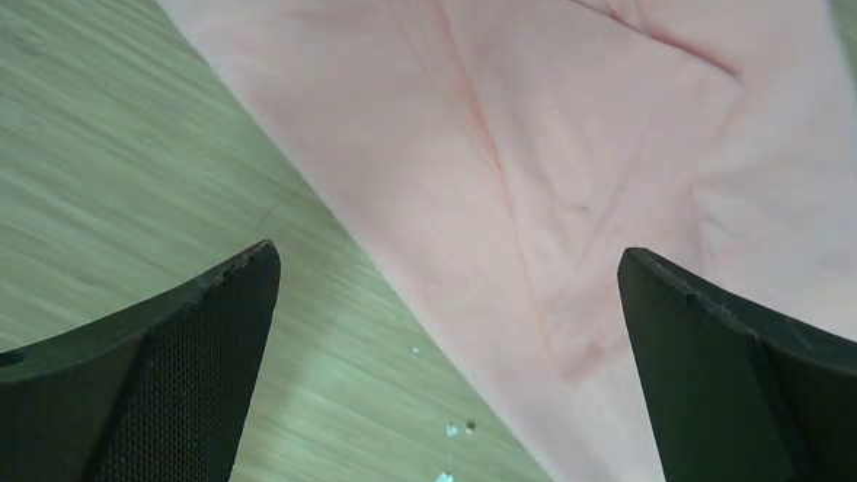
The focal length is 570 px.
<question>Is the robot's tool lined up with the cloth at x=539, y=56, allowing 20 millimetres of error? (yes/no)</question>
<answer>no</answer>
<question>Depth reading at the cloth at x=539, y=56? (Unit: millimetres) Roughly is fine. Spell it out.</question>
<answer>two hundred forty-five millimetres</answer>
